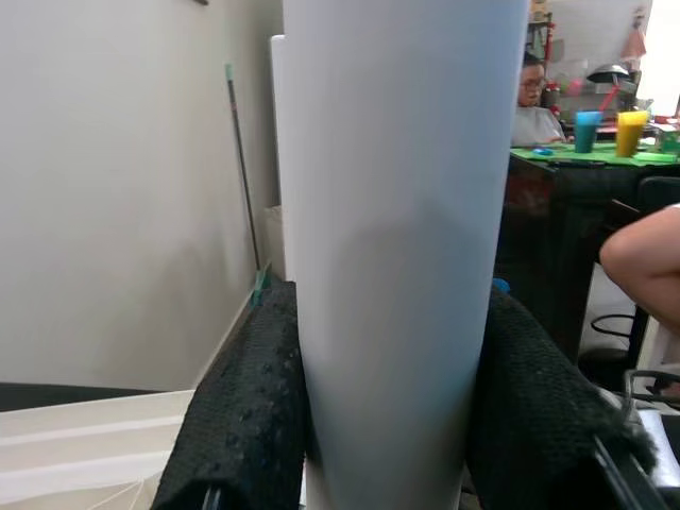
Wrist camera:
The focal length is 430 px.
What distance is the spot at [477, 175] from the camera at (centimetres)? Return JSON. -> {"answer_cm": 5.7}
What distance is the spot at [422, 231] from the camera at (centimetres)? Return JSON. -> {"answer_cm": 5.7}
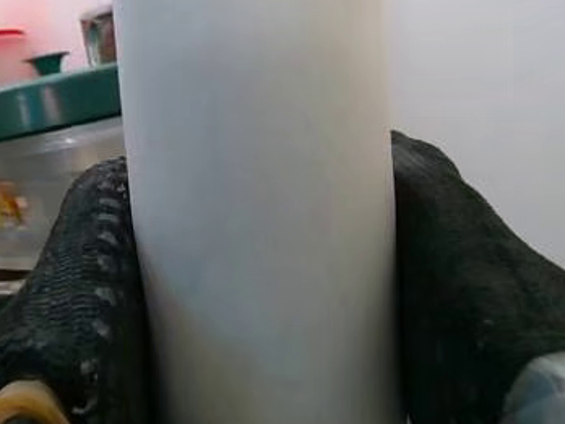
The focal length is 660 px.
What distance is the spot at [202, 364] from the camera at (centimetres)? Return JSON. -> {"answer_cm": 7.2}
What distance is the spot at [229, 301] from the camera at (centimetres)? Return JSON. -> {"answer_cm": 6.9}
